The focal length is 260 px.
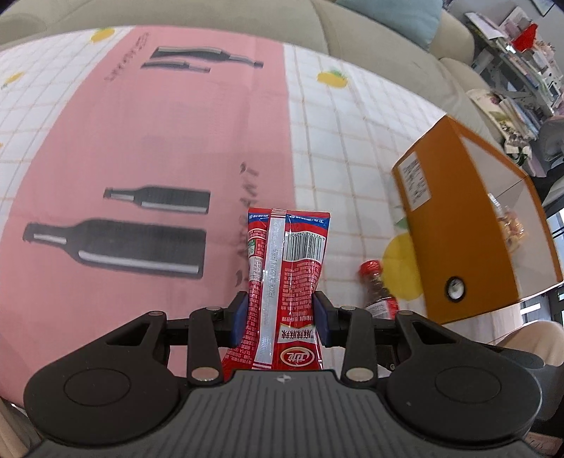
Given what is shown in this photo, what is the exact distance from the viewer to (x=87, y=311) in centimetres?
15.4

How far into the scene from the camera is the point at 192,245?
20.6 centimetres

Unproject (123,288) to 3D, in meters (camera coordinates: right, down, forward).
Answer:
(-0.122, 0.041, 0.172)

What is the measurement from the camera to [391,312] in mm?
204

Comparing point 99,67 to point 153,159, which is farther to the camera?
point 99,67

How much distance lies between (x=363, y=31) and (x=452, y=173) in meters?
0.682

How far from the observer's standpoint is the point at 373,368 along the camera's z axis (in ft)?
0.203

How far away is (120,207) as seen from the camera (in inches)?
7.72

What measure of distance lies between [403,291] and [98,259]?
293 mm

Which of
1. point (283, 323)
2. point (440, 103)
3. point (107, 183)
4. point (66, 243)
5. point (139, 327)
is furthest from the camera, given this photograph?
point (440, 103)

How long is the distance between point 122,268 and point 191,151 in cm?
13.3

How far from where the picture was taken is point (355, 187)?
0.960ft

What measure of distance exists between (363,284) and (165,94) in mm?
311

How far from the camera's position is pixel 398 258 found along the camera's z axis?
10.66 inches

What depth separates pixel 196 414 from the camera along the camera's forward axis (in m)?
0.045

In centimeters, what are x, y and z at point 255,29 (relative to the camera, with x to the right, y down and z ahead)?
(-5.7, -42.5, 41.5)

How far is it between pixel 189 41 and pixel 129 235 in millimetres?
354

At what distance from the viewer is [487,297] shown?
0.595 feet

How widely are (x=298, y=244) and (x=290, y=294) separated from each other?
35 mm

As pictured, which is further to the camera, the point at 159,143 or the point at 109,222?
the point at 159,143

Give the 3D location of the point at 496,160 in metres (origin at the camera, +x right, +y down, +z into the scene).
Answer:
(0.332, -0.117, 0.294)

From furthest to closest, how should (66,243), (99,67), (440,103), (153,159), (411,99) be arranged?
1. (440,103)
2. (411,99)
3. (99,67)
4. (153,159)
5. (66,243)

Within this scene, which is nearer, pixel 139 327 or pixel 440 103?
pixel 139 327
